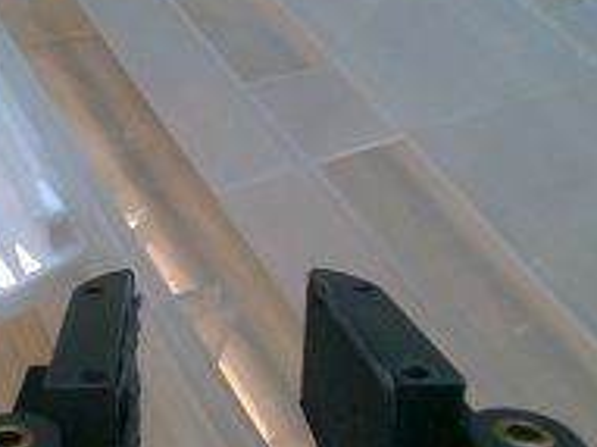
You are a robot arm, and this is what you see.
farther object (the spot at <276, 276> | the spot at <382, 367>)	spot at <276, 276>
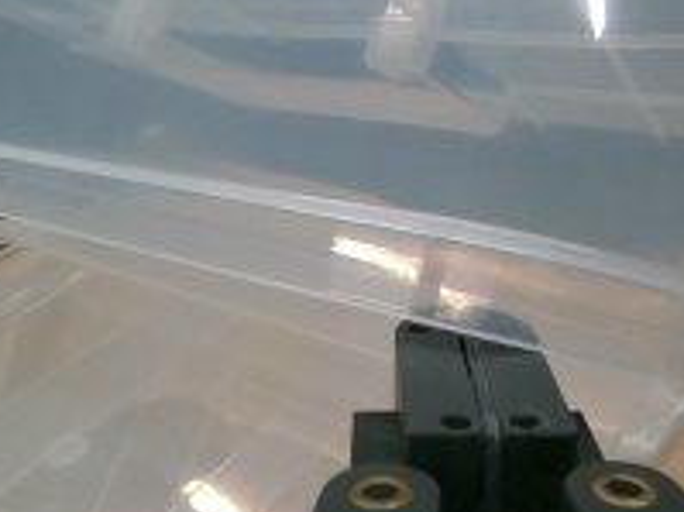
farther object (the lid seen at <324, 94> | the spot at <678, 32>)	lid seen at <324, 94>
